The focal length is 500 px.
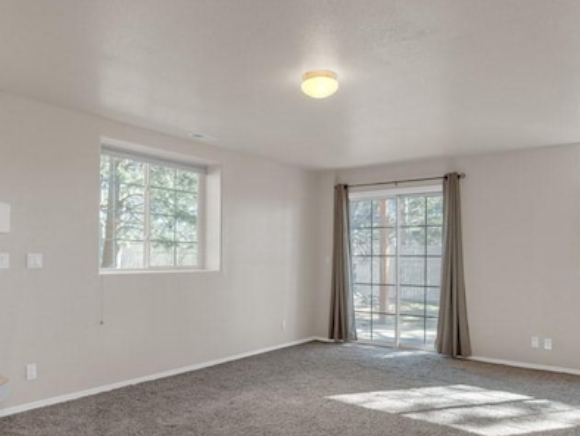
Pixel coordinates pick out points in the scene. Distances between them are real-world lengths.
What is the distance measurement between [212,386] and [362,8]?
362 cm

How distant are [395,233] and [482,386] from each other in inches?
106

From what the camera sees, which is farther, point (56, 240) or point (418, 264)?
point (418, 264)

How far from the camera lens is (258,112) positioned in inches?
178

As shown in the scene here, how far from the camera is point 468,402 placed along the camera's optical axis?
4.13 m

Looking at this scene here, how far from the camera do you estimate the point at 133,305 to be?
496cm

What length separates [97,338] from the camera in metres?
4.63

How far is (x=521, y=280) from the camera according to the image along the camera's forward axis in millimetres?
5643

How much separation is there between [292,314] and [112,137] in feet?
11.2

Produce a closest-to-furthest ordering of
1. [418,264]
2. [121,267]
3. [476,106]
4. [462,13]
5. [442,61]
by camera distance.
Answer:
[462,13]
[442,61]
[476,106]
[121,267]
[418,264]

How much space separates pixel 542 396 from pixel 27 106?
5.09m

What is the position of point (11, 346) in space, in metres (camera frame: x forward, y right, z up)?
(4.05, -2.20, -1.03)

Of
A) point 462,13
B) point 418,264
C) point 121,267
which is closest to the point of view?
point 462,13

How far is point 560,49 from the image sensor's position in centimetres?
302

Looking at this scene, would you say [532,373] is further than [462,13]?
Yes

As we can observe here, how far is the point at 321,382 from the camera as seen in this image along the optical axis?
16.1ft

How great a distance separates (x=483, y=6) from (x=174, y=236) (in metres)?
4.05

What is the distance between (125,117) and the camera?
4.77 metres

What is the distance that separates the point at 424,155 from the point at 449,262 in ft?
4.58

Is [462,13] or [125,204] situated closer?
[462,13]

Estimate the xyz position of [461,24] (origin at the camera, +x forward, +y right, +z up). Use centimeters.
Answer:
(275, 94, 105)

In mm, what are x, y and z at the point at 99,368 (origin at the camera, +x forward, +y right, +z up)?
(4627, -1749, -1400)

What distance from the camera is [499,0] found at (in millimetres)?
2482
